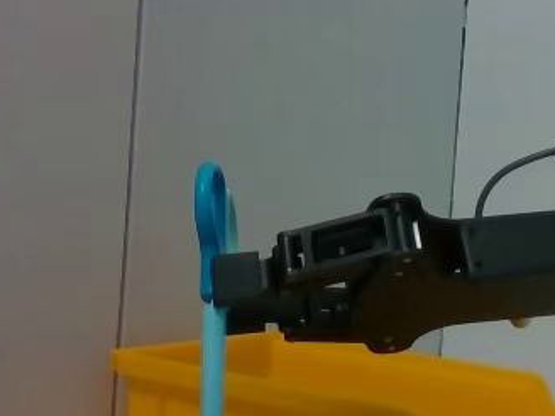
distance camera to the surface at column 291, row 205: 28 inches
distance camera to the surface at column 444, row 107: 35 inches
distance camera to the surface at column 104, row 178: 22 inches
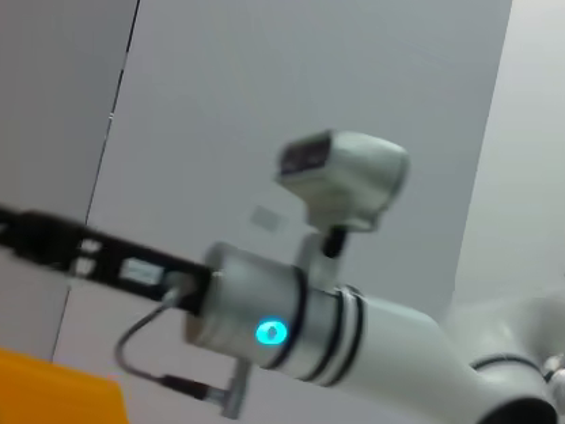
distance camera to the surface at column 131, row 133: 36 inches
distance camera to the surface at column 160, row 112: 36 inches
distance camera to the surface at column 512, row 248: 91 inches
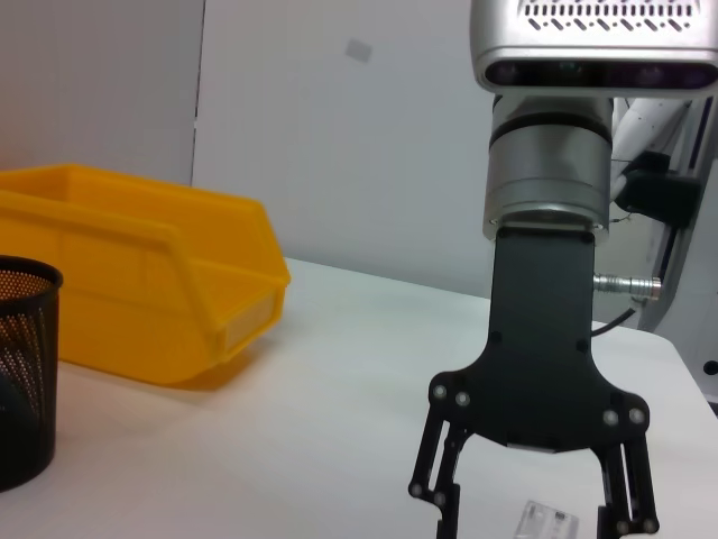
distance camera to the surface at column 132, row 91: 29 inches
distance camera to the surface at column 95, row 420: 17 inches
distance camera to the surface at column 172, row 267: 18 inches
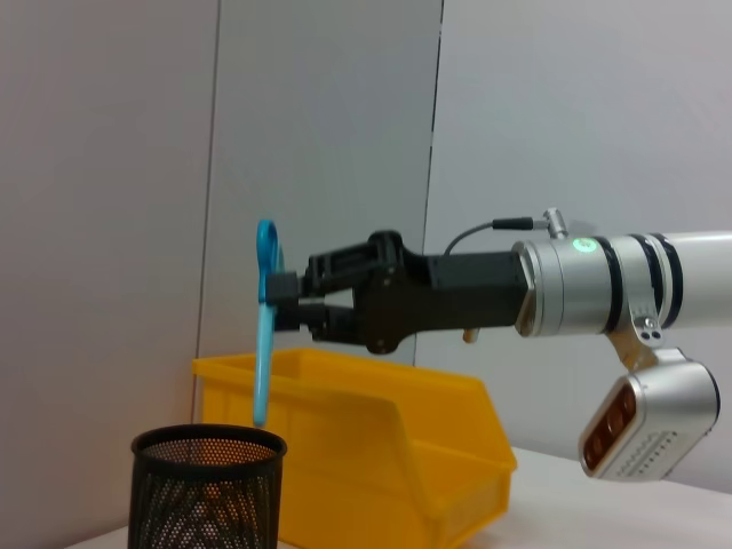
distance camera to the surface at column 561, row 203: 33 inches
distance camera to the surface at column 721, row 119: 30 inches
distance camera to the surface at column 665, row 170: 31 inches
